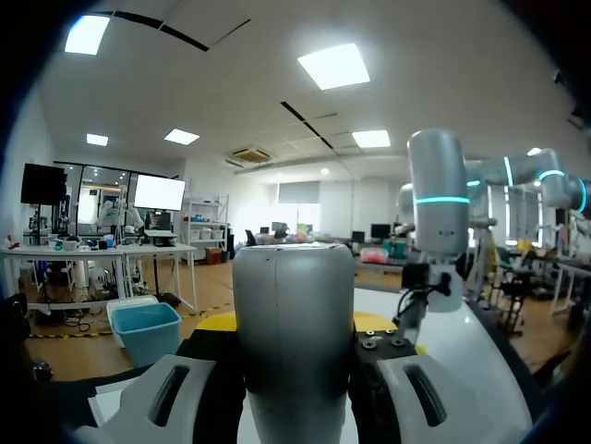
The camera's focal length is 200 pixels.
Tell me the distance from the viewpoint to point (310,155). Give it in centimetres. around 423.5 centimetres
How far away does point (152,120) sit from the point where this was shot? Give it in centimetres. around 218.0 centimetres
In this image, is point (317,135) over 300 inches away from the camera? nope
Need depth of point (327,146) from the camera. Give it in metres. around 3.668 metres
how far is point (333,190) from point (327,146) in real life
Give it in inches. around 66.1 inches
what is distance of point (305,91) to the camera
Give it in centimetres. around 194.9 centimetres
